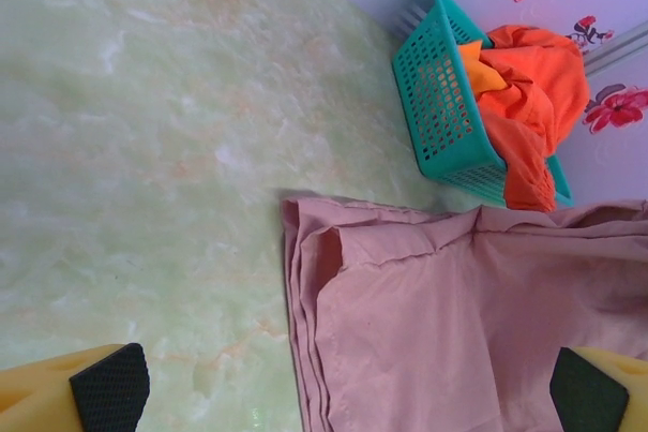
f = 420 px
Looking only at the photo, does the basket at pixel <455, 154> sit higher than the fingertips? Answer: yes
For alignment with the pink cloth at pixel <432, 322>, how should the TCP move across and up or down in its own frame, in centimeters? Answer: right: 8.5 centimeters and down: 23.5 centimeters
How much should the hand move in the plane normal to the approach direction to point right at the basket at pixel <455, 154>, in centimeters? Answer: right: 12.5 centimeters and down: 11.5 centimeters
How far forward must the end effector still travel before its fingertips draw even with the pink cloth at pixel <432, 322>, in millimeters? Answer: 249 millimeters
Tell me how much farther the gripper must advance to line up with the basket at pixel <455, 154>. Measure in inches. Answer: 15.7 inches
